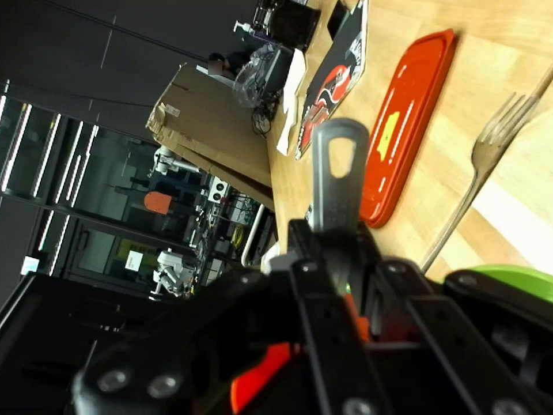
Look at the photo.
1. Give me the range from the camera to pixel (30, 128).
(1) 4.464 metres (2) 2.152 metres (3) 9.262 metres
(1)
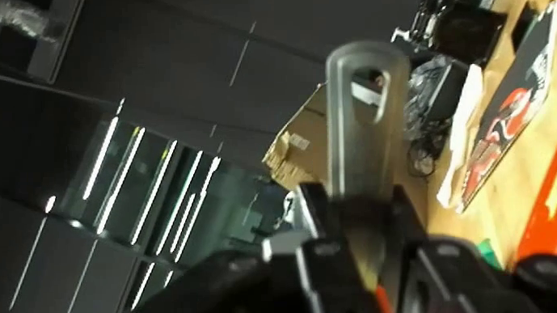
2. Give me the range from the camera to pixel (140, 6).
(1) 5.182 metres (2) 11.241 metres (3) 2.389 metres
(1)
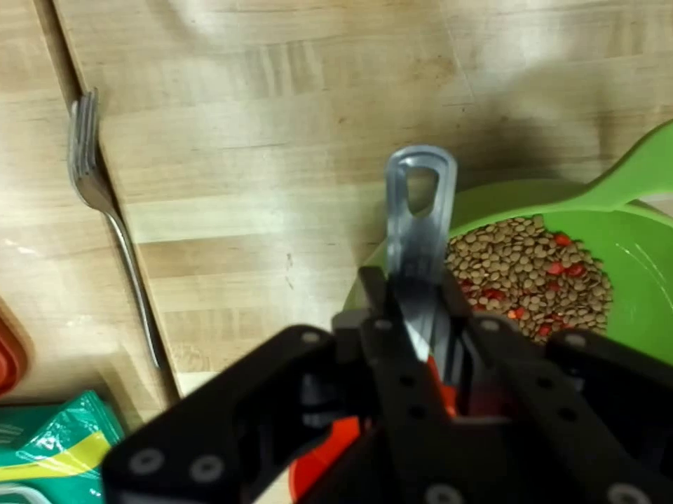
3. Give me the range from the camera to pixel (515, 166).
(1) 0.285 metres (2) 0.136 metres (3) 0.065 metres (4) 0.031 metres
(1)
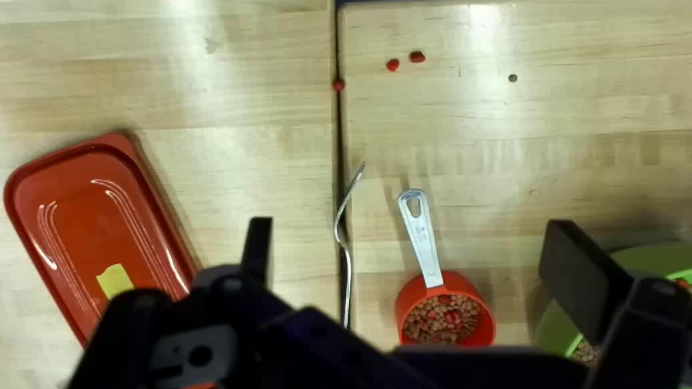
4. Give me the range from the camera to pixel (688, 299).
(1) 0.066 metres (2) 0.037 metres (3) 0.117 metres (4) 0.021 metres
(3)
